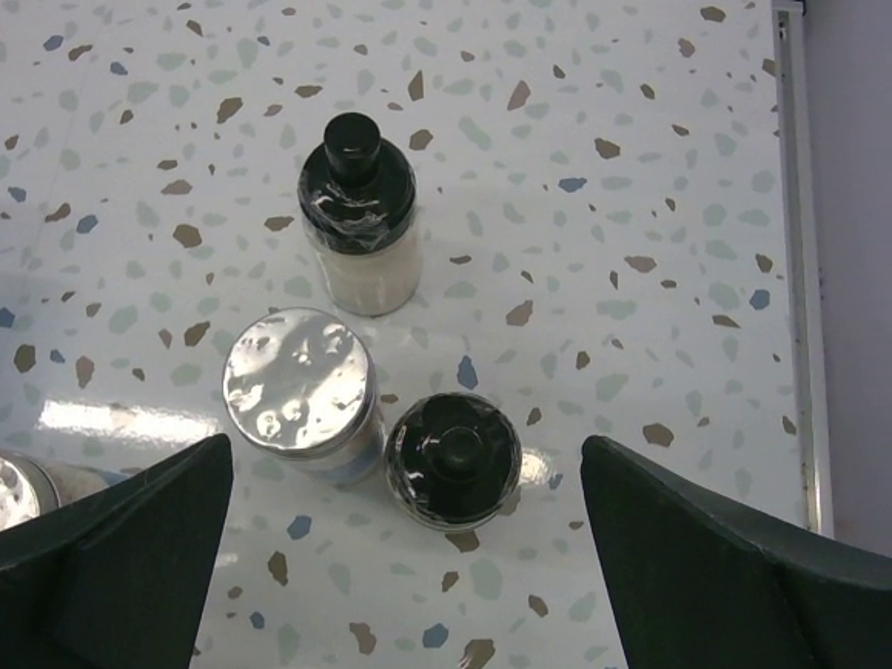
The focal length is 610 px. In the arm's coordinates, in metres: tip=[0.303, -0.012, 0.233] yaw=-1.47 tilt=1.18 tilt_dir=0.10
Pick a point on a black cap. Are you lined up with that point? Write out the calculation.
Black cap: at (455, 452)
Where the gripper would land, going straight down: (411, 500)
Offset right in the picture ≈ 0.017 m
Offset up in the picture ≈ 0.013 m
Picture right, in the arm's axes = (cos(yaw), sin(yaw)) = (cos(-1.47), sin(-1.47)) = (0.101, -0.995)
Picture up, in the arm's axes = (-sin(yaw), cos(yaw)) = (0.995, 0.101)
Move = offset right × picture right + offset up × picture up = 0.017 × (0.101, -0.995) + 0.013 × (0.995, 0.101) = (0.015, -0.016) m
Target = tip + move = (0.303, -0.012) + (0.015, -0.016) = (0.318, -0.028) m
Length of the move = √(0.015² + (-0.016)²) = 0.022 m
Lined up (within 0.02 m)? 0.022 ≥ 0.02, so no
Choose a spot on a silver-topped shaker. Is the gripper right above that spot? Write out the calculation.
Silver-topped shaker: at (301, 390)
Where the gripper would land, going straight down: (411, 500)
Offset right in the picture ≈ -0.041 m
Offset up in the picture ≈ 0.035 m
Picture right, in the arm's axes = (cos(yaw), sin(yaw)) = (cos(-1.47), sin(-1.47)) = (0.101, -0.995)
Picture up, in the arm's axes = (-sin(yaw), cos(yaw)) = (0.995, 0.101)
Move = offset right × picture right + offset up × picture up = -0.041 × (0.101, -0.995) + 0.035 × (0.995, 0.101) = (0.031, 0.044) m
Target = tip + move = (0.303, -0.012) + (0.031, 0.044) = (0.334, 0.032) m
Length of the move = √(0.031² + 0.044²) = 0.054 m
Lined up (within 0.02 m)? 0.054 ≥ 0.02, so no
